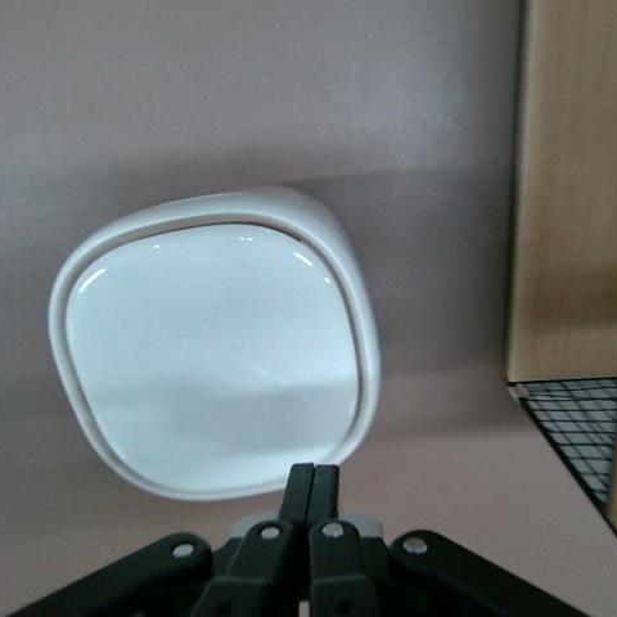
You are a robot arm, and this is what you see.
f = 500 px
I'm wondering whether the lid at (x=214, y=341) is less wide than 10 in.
yep
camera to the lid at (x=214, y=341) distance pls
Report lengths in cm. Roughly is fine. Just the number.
20
